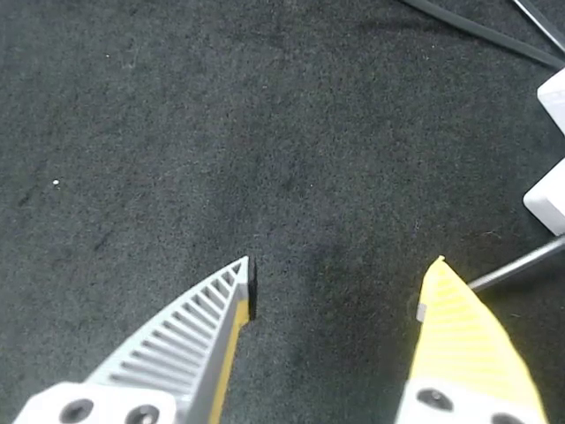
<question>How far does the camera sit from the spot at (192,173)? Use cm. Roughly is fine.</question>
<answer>It's about 18 centimeters away.</answer>
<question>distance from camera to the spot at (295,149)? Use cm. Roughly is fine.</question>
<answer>Approximately 17 centimeters.</answer>
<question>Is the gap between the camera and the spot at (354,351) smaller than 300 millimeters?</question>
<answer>Yes</answer>
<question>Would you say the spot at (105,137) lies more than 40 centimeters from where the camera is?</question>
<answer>No</answer>
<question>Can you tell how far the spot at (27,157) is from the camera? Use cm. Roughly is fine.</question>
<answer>That's 18 centimeters.</answer>
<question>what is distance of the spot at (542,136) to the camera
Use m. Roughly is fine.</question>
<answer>Approximately 0.17 meters.</answer>
